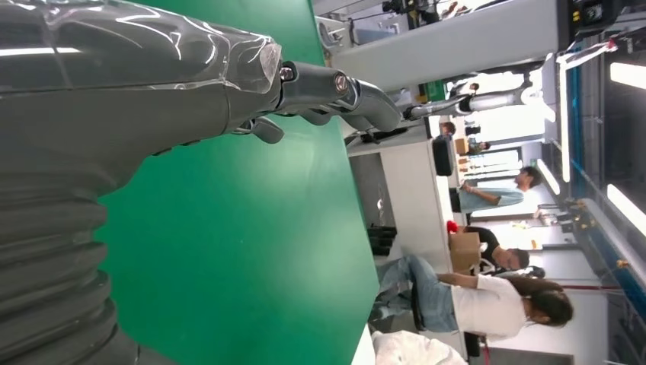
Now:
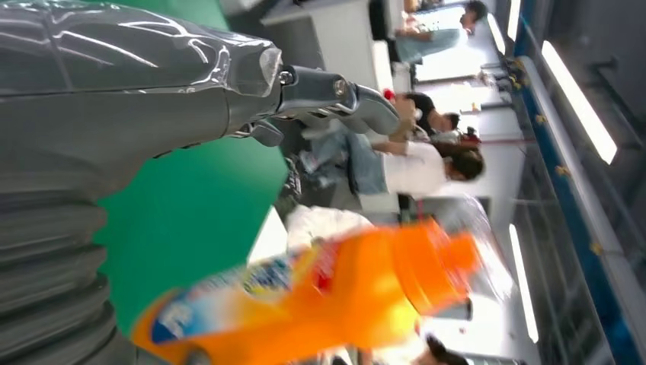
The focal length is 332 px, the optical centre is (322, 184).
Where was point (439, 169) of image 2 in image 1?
[519, 306]
